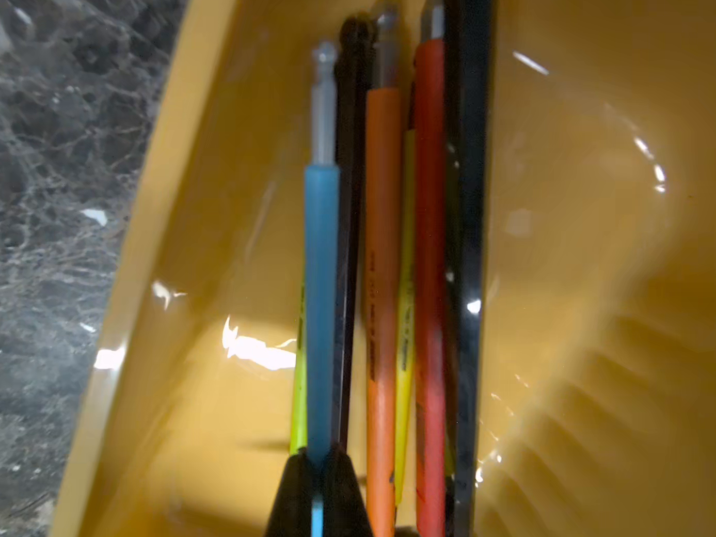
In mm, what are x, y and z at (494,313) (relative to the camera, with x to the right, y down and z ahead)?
(50, 16, 140)

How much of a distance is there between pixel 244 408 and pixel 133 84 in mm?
116

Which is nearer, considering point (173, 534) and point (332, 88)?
point (332, 88)

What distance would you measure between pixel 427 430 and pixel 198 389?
8.8cm

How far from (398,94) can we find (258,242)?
0.205ft

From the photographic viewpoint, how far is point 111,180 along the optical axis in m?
0.109

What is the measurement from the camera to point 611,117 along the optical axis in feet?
0.398

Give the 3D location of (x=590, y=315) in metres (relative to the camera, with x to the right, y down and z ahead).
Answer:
(0.086, 0.016, 0.144)

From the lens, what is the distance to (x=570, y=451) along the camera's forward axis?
0.145 metres

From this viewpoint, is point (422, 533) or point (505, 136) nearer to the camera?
point (505, 136)

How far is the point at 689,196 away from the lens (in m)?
0.126

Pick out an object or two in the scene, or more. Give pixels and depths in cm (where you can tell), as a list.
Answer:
- red-sleeved hex key [430, 271]: 11.1 cm
- blue-sleeved steel hex key [321, 299]
- orange-sleeved hex key [383, 271]: 11.4 cm
- plain black hex key [472, 191]: 9.7 cm

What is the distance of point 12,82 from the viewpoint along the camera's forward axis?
0.312ft

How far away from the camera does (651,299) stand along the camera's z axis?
0.135 meters

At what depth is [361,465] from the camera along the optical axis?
0.488 feet

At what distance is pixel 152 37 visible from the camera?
0.099 metres

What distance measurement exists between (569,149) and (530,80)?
0.083 ft
